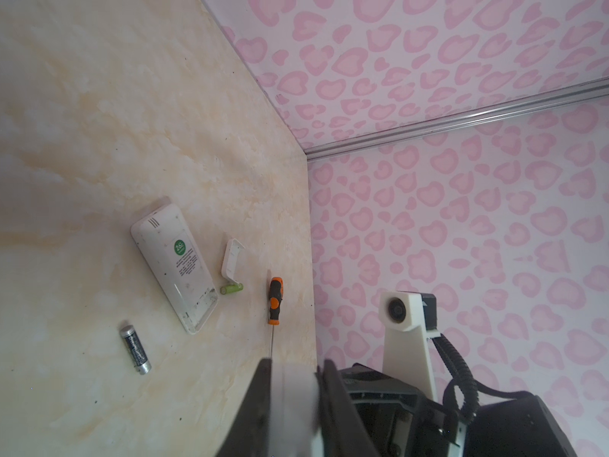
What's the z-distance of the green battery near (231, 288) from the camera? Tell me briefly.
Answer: It's roughly 35.0 centimetres from the lens.
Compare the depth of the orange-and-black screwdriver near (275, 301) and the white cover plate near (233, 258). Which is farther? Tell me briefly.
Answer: The orange-and-black screwdriver, it's more distant.
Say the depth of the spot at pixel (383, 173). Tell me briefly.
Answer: About 81.7 centimetres.
